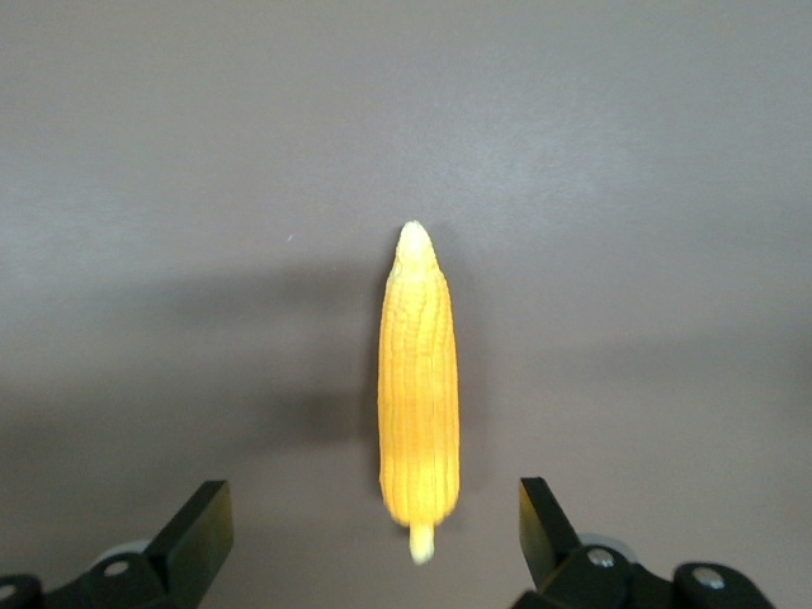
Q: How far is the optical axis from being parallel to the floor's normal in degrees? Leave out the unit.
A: 9
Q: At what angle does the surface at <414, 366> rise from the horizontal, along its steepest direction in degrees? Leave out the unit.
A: 5
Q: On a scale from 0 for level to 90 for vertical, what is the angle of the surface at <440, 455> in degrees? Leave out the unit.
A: 29
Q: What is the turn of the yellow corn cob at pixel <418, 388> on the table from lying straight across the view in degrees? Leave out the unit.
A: 89
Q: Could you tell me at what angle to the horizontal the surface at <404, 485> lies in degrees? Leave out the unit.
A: 17
